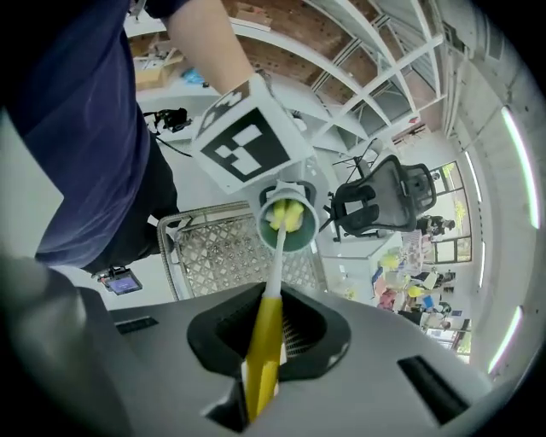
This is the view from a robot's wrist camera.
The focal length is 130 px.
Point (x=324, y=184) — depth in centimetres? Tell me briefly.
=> Roughly 16.0 cm from the viewpoint.
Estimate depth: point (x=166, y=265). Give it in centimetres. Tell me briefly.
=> It's roughly 33.3 cm from the lens.
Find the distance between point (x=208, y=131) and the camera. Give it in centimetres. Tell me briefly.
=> The camera is 6.9 cm from point (x=208, y=131).
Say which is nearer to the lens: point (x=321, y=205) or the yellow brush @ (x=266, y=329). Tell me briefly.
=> Pretty sure it's the yellow brush @ (x=266, y=329).
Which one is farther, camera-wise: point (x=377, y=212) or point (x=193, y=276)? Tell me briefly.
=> The more distant is point (x=377, y=212).
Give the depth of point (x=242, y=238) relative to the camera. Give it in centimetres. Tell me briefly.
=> I'd say 47.0 cm.
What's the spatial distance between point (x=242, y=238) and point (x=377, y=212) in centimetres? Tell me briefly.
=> About 96.7 cm apart.
